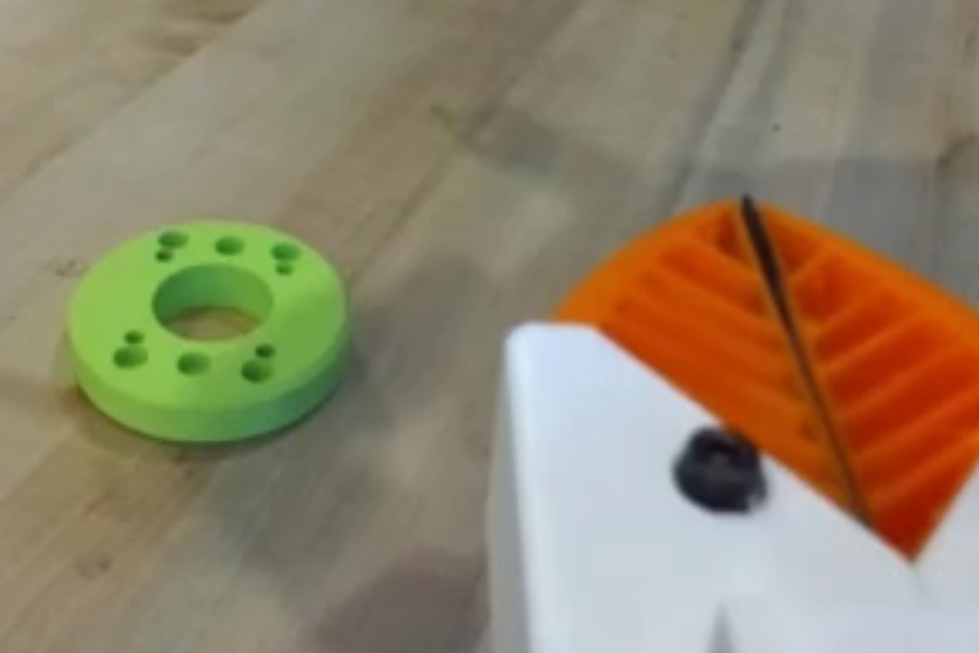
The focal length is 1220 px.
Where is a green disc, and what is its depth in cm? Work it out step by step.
Pixel: (200, 392)
Edge pixels: (68, 331), (348, 331)
Apparent size = 348 − 68 = 280 px
Physical size ≈ 8.5 cm
Depth = focal length × physical size ÷ apparent size = 1220 × 8.5 ÷ 280 = 37.0 cm
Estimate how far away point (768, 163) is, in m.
0.525
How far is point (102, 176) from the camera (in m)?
0.471
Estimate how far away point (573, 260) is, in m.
0.456
